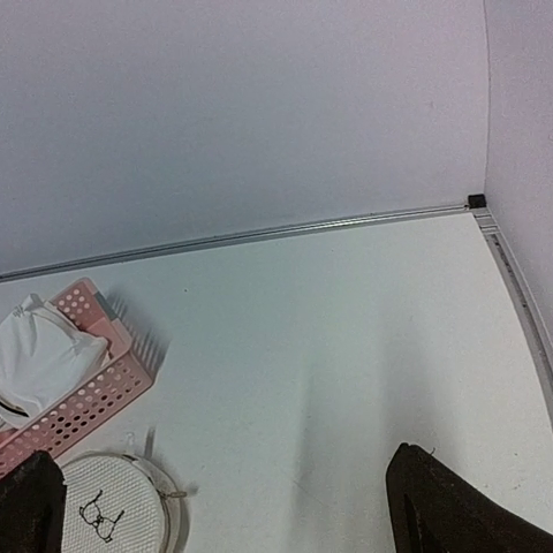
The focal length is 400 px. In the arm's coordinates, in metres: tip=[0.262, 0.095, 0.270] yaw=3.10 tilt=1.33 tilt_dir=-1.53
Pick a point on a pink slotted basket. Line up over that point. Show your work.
Pink slotted basket: at (101, 400)
Going straight down, the gripper lands: below the picture
Offset right in the picture ≈ -0.243 m
Offset up in the picture ≈ 0.210 m
Picture right, in the arm's axes = (cos(yaw), sin(yaw)) = (cos(3.10), sin(3.10)) = (-0.999, 0.042)
Picture up, in the arm's axes = (-sin(yaw), cos(yaw)) = (-0.042, -0.999)
Move = offset right × picture right + offset up × picture up = -0.243 × (-0.999, 0.042) + 0.210 × (-0.042, -0.999) = (0.234, -0.220) m
Target = tip + move = (0.262, 0.095) + (0.234, -0.220) = (0.496, -0.125) m
Distance to move = √(0.234² + (-0.220)²) = 0.321 m
Already lined up (within 0.02 m)? 0.321 ≥ 0.02, so no
